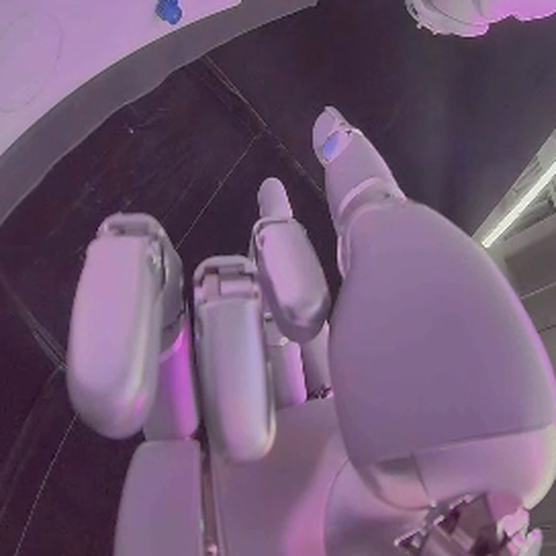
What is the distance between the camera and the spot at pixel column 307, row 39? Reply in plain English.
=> The depth is 0.789 m.
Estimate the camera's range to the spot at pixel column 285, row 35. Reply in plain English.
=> Around 0.785 m.
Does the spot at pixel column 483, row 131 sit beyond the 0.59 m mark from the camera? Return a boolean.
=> True
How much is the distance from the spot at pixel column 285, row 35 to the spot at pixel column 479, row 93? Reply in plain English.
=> Straight line: 0.791 m.
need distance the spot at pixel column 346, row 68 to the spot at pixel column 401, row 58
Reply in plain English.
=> About 0.208 m apart.
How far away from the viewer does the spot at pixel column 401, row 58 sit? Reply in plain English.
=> It's about 0.783 m away.
